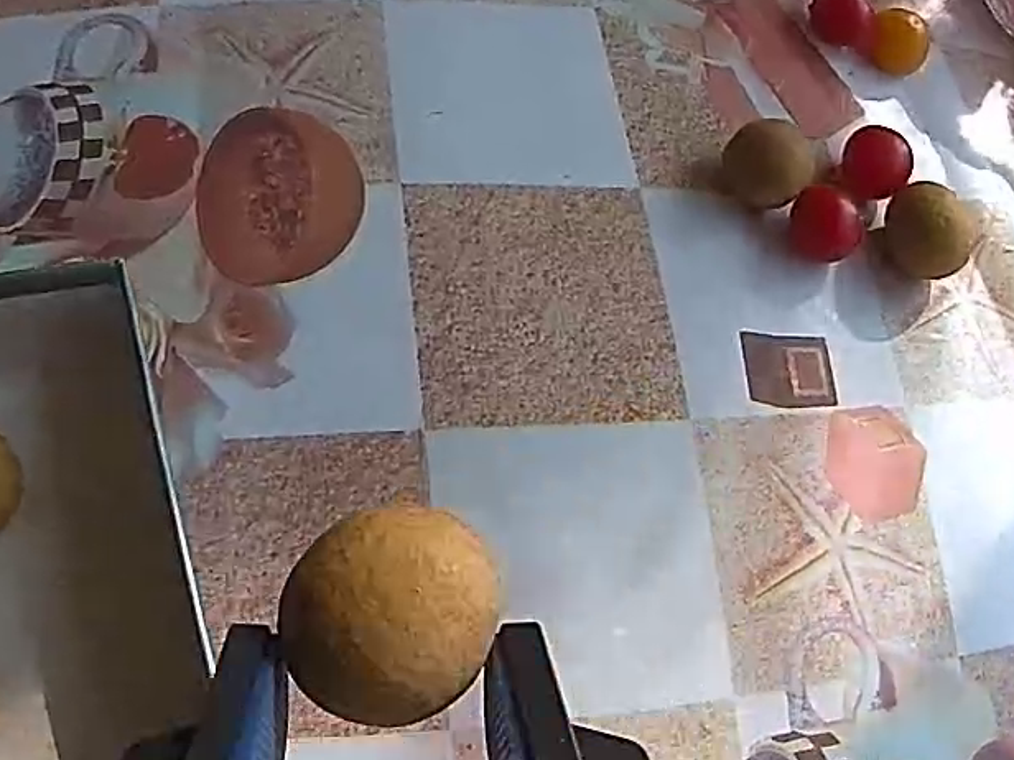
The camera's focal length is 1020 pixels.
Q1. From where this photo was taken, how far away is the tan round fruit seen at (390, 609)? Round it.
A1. About 11 cm.

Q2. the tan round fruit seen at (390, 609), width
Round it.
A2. About 3 cm.

